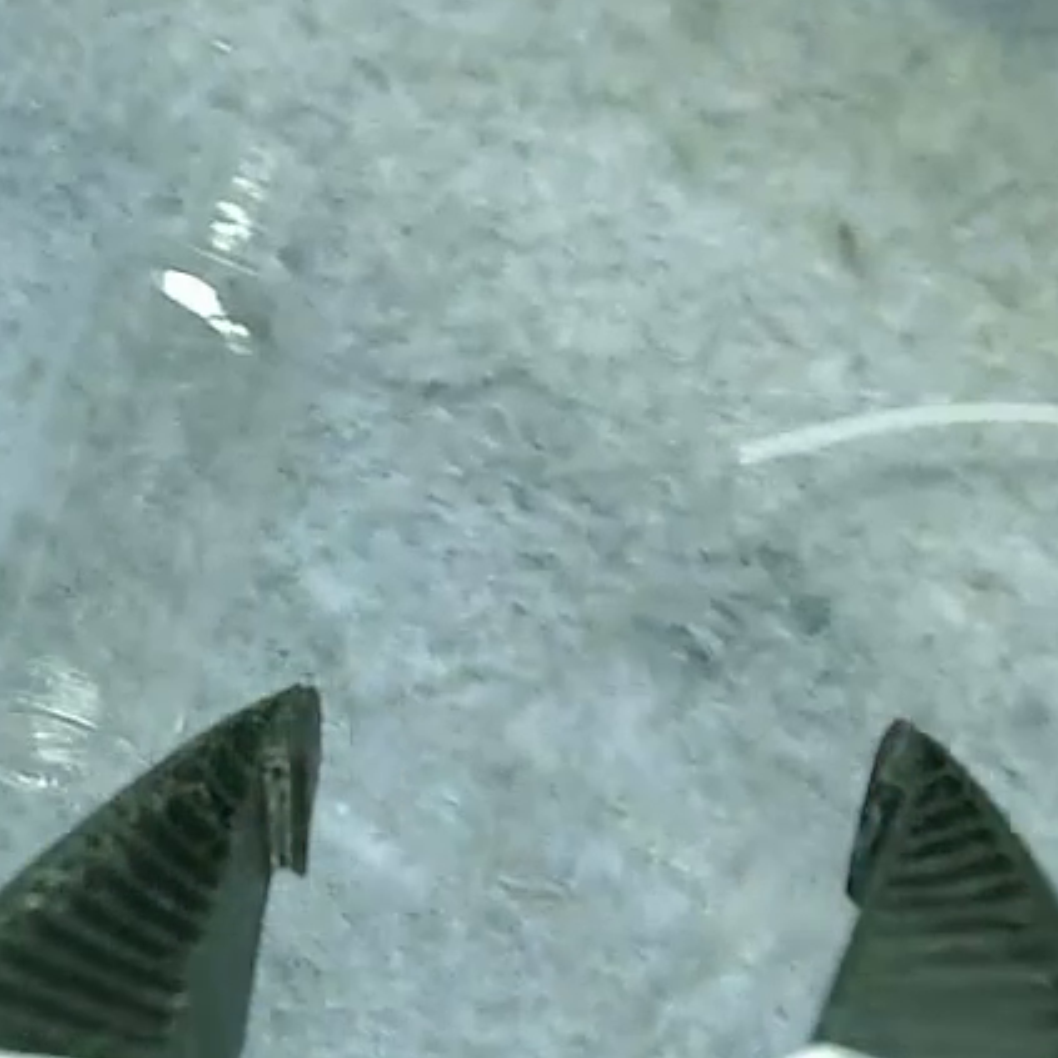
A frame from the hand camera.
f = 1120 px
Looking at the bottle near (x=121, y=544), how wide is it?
4.8 centimeters
